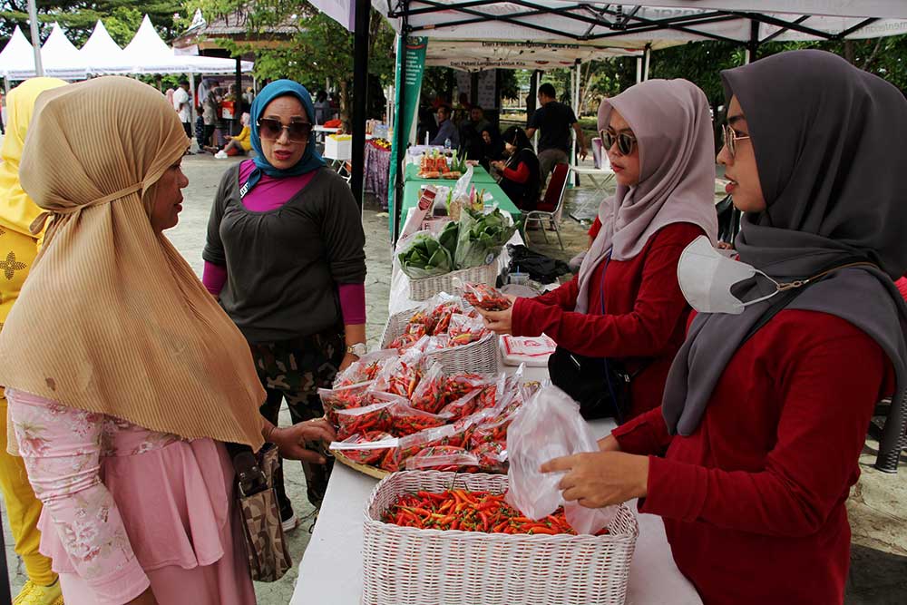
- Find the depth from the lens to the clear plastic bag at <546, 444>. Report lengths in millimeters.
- around 1567 millimeters
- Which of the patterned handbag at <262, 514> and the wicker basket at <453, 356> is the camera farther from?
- the wicker basket
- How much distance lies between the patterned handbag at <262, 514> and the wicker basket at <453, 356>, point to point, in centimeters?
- around 65.1 centimeters
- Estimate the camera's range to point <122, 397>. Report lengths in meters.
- around 1.548 meters
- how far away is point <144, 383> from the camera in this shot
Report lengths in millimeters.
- around 1568 millimeters
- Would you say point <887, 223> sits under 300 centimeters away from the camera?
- yes
